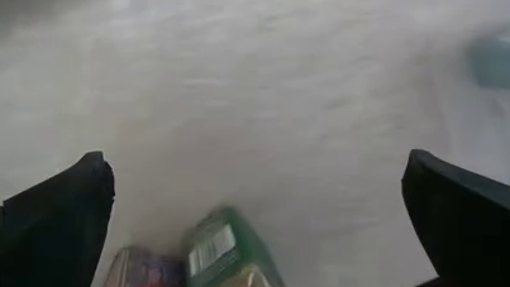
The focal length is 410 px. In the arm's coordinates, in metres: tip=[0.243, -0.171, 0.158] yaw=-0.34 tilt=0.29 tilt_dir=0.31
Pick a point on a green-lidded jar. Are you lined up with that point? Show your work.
Green-lidded jar: at (229, 273)
Going straight down, the gripper lands at: (180, 90)
Gap right in the image ≈ 0.010 m
Gap up in the image ≈ -0.073 m
Image right, in the arm's axes = (cos(yaw), sin(yaw)) = (cos(-0.34), sin(-0.34)) = (0.943, -0.333)
Image up, in the arm's axes = (-sin(yaw), cos(yaw)) = (0.333, 0.943)
Move = gap right × image right + gap up × image up = 0.010 × (0.943, -0.333) + (-0.073) × (0.333, 0.943) = (-0.015, -0.072) m
New position = tip + move = (0.243, -0.171) + (-0.015, -0.072) = (0.228, -0.243) m
Distance to move = √((-0.015)² + (-0.072)²) = 0.074 m
Lined up (within 0.02 m)? 0.074 ≥ 0.02, so no
